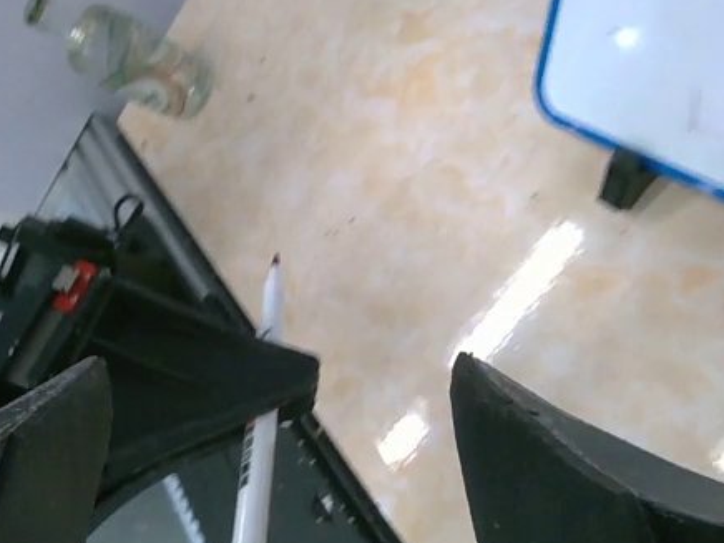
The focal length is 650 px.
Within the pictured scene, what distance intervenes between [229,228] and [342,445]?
0.718 ft

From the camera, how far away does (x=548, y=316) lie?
355 millimetres

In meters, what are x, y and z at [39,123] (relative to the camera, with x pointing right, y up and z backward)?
(-0.378, 0.174, -0.729)

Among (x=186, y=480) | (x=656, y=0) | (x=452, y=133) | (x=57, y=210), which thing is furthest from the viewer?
(x=57, y=210)

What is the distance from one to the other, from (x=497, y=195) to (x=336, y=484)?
204mm

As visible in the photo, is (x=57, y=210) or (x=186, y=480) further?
(x=57, y=210)

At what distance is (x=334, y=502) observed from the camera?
1.336 feet

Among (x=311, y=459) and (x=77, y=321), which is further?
(x=311, y=459)

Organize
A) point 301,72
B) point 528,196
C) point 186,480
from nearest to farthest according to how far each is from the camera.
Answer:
point 528,196 < point 186,480 < point 301,72

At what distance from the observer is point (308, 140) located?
1.672 feet

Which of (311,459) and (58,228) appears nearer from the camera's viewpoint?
(311,459)

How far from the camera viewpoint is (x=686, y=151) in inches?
11.86

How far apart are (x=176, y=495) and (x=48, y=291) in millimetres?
333

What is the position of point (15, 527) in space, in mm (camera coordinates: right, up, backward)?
(-52, -38, -91)

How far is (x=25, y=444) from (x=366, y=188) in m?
0.377

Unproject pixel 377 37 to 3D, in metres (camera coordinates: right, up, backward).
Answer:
(0.011, 0.174, -0.488)

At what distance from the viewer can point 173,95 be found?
588mm

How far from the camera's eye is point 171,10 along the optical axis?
73.9 centimetres

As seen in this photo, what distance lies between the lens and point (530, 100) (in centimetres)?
39.5

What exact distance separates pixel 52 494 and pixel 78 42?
1.693 feet

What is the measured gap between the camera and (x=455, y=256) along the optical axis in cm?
40.0

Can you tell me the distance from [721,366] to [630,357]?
3.8 cm

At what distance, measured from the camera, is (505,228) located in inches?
15.10
